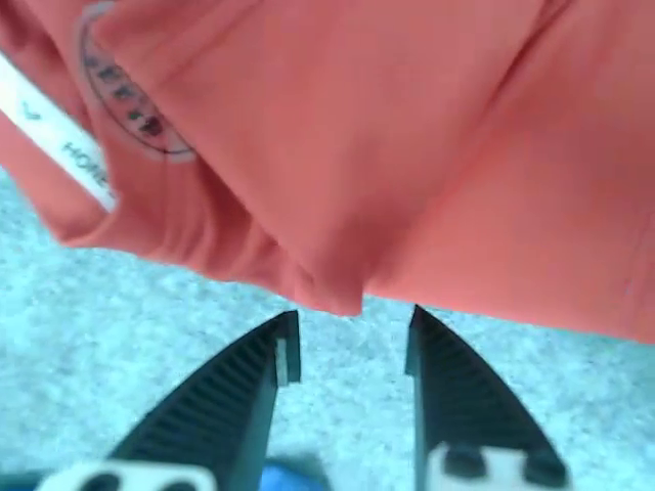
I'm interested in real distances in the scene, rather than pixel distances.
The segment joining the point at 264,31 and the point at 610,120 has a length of 98 mm.
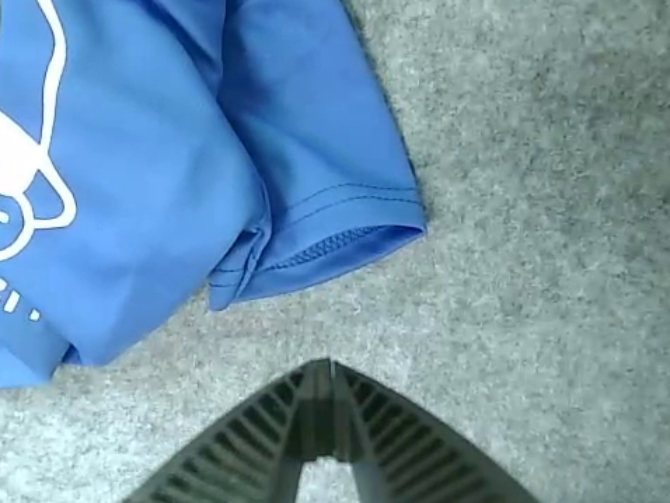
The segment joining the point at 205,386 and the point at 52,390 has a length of 64 mm.
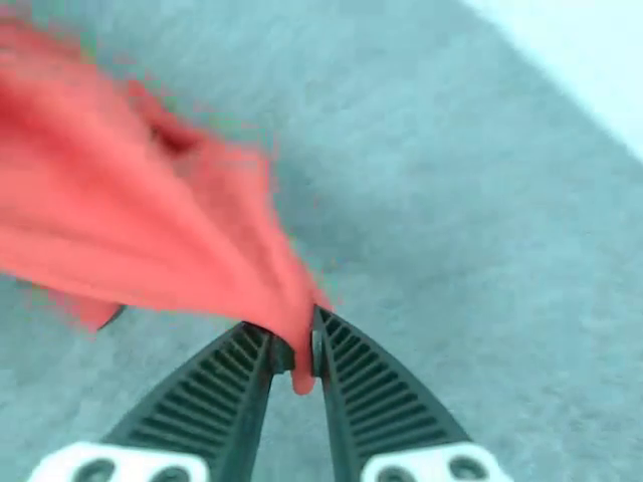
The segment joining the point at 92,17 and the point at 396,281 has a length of 279 mm.
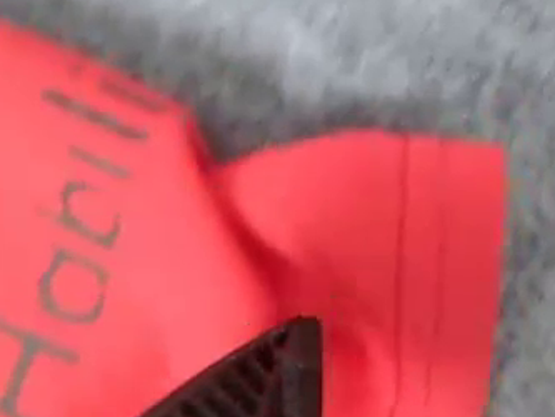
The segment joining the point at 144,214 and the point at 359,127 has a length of 44 mm.
